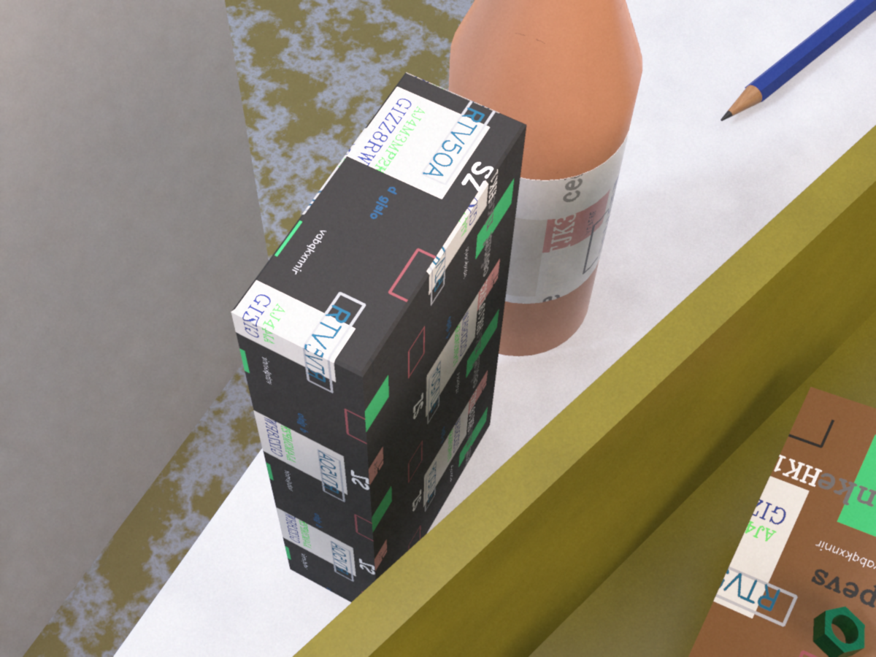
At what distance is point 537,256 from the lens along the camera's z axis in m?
0.45

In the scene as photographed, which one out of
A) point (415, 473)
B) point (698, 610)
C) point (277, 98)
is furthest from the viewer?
point (277, 98)

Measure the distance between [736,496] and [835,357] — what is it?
74 mm

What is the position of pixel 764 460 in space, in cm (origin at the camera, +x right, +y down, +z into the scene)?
(12.2, 4.9, 49.1)

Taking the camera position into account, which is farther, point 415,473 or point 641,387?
point 415,473

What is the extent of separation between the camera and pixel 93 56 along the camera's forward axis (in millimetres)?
901

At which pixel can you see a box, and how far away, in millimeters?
(384, 332), 310 millimeters

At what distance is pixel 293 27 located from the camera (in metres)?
1.65

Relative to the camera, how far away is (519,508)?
0.30 m

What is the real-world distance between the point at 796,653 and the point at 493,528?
5.67 inches

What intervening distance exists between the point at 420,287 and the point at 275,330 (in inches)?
1.43

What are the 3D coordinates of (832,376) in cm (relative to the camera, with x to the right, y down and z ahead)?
(15.2, 1.8, 50.9)

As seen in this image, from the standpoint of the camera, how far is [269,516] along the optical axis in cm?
47.9

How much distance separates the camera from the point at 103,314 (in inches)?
42.63

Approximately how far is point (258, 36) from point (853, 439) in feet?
4.41

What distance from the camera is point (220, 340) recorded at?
1329 mm

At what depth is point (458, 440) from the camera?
0.45 meters

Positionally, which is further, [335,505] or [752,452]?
[752,452]
